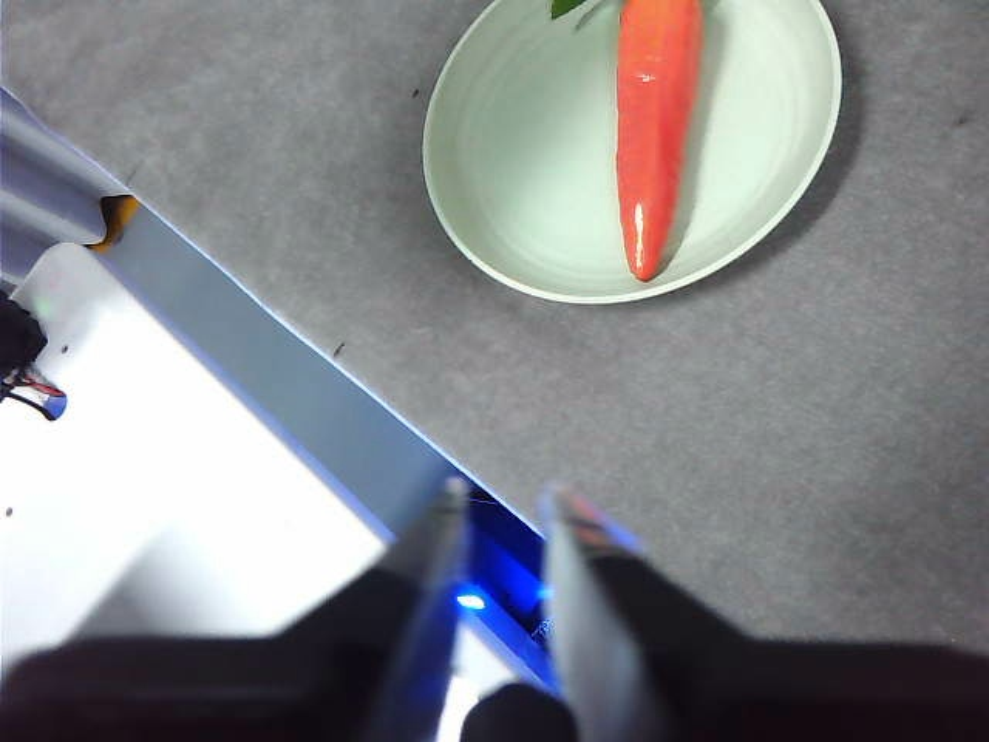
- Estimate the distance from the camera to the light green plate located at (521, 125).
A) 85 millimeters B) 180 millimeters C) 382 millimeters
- C)
